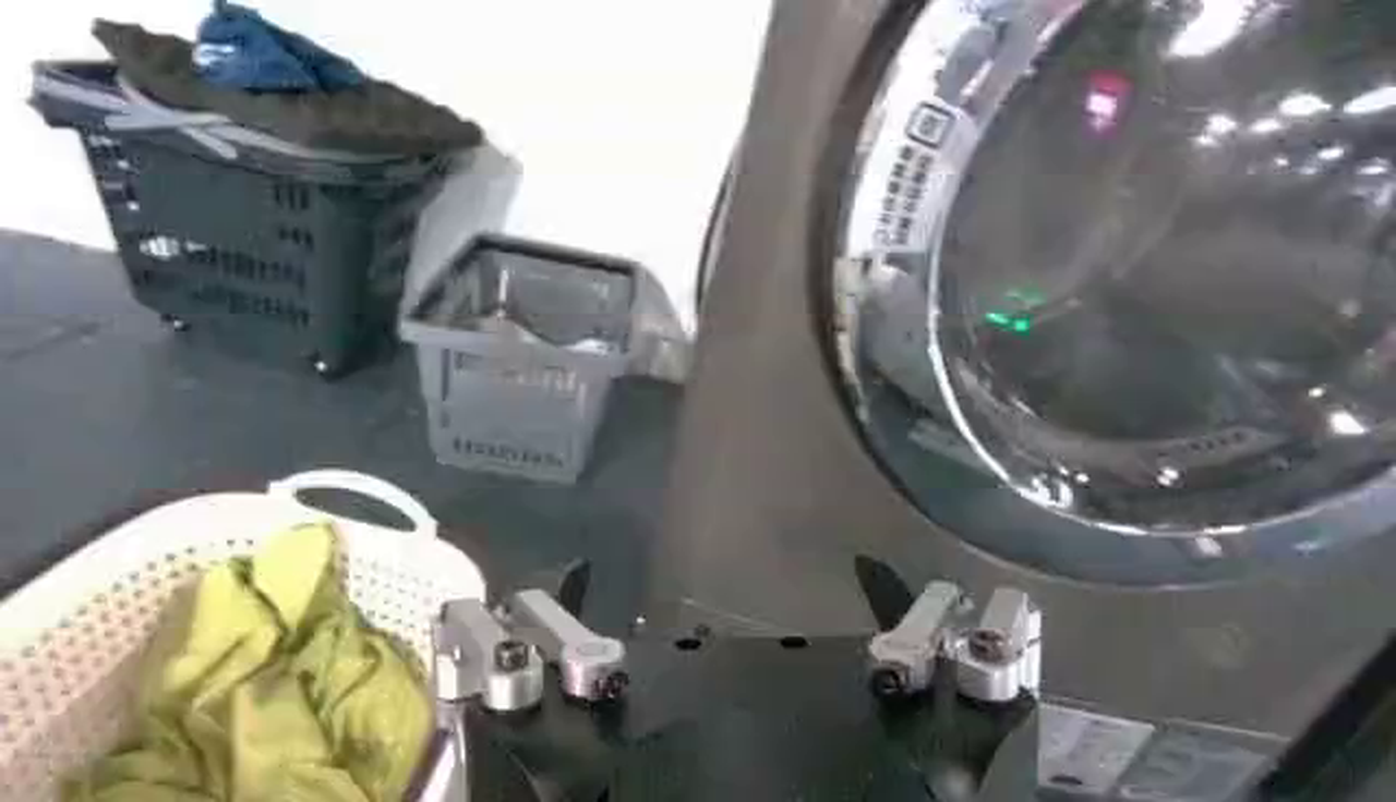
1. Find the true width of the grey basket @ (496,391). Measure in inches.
Best guess: 10.2 in.
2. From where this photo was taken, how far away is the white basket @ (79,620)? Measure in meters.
I'd say 0.474 m.
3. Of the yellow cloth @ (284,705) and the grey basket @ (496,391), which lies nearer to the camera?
That would be the yellow cloth.
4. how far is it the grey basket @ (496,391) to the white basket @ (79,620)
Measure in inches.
Close to 19.9 in.
